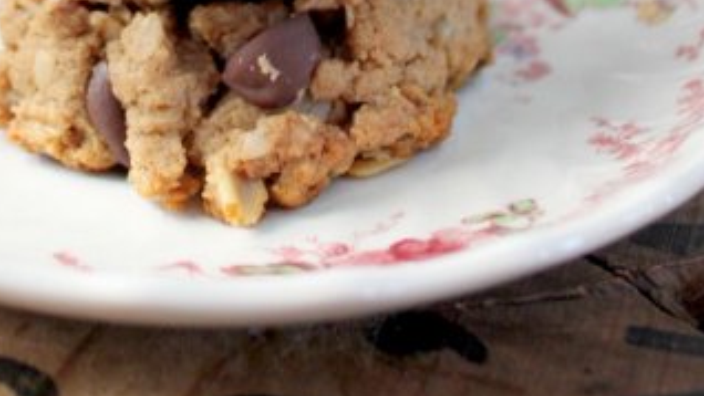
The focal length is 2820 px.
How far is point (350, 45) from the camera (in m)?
0.389
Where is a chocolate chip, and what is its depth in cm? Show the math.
Pixel: (107, 113)
Edges: (94, 67), (122, 164)
Apparent span = √((122 - 94)² + (164 - 67)²) = 101 px
True span ≈ 1.4 cm
Distance = focal length × true span / apparent span = 2820 × 1.4 / 101 = 39.1 cm
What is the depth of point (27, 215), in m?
0.370
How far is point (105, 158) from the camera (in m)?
0.382
